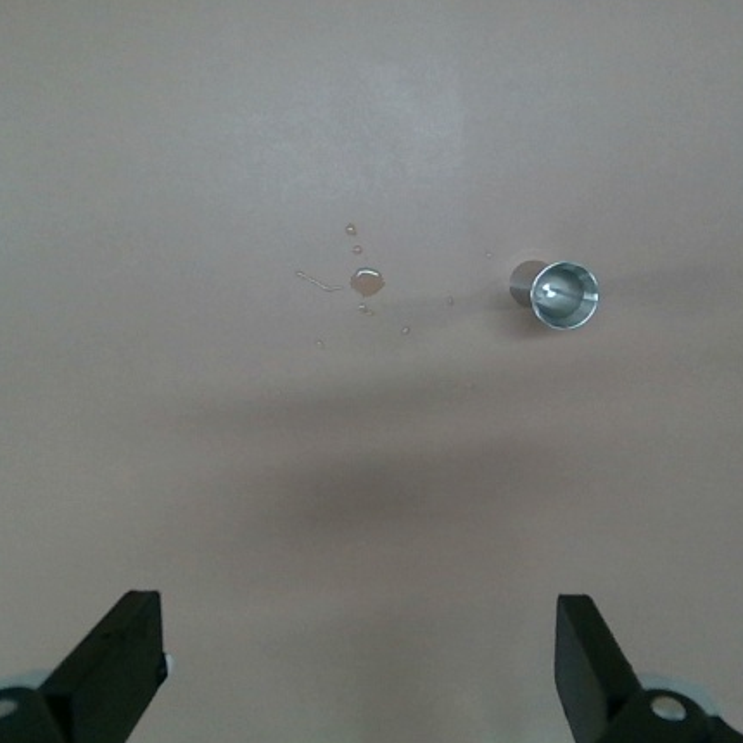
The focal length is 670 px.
Q: Sideways, where's the metal jigger compared to the fingertips?
A: Right by 13 cm
Q: Along the gripper's own up/down axis, how far is the metal jigger from the gripper's pointing line?
A: Up by 8 cm
Q: Along the gripper's forward direction, how far do the fingertips have left to the metal jigger?
A: Around 36 cm
